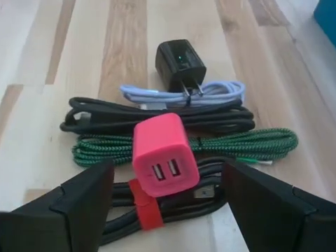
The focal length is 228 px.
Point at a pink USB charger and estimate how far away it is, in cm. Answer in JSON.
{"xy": [165, 161], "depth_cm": 12.3}
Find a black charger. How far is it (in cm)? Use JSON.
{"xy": [181, 64], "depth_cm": 19.0}
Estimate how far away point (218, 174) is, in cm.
14.9
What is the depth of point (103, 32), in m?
0.26
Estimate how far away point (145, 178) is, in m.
0.13
